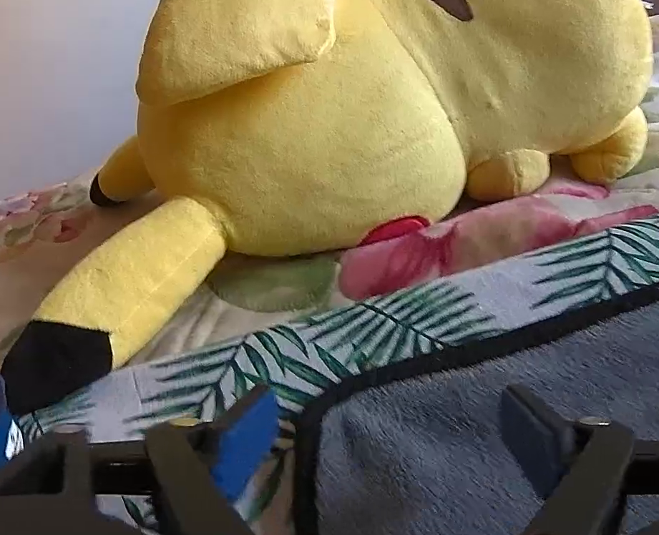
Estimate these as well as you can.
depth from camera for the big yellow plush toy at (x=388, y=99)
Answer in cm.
It's roughly 30.7 cm from the lens.

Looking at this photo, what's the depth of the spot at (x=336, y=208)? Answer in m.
About 0.316 m from the camera.

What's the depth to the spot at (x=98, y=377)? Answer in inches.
Somewhere near 10.4 in.

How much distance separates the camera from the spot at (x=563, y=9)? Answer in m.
Around 0.299 m.

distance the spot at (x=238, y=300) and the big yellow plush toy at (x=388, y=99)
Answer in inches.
approx 5.9 in

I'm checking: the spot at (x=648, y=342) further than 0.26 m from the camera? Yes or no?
no

